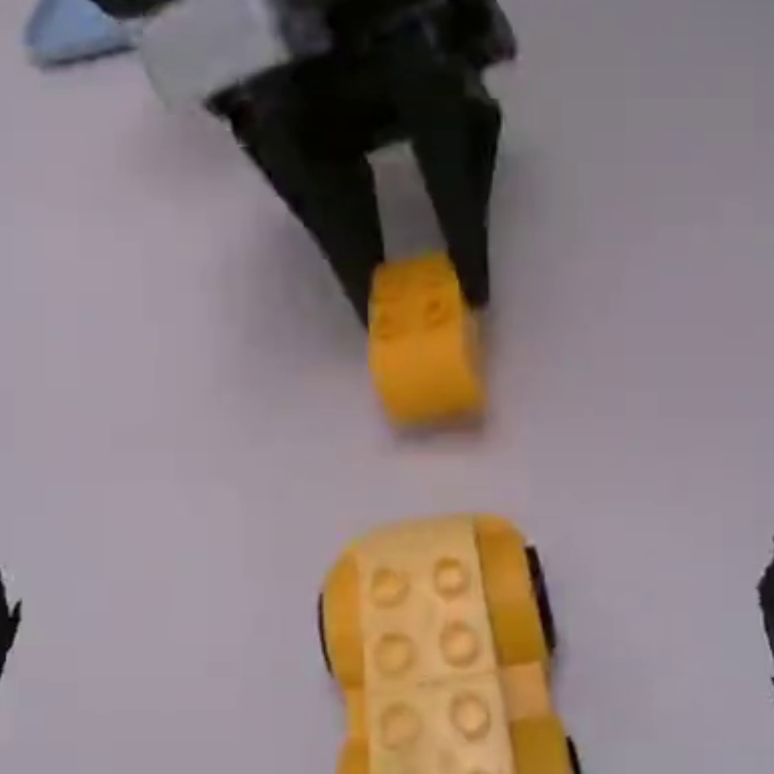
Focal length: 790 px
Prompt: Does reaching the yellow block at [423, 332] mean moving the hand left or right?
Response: Right

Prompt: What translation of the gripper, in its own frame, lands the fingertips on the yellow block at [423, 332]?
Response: 1.1 cm to the right; 4.7 cm down; 14.9 cm forward

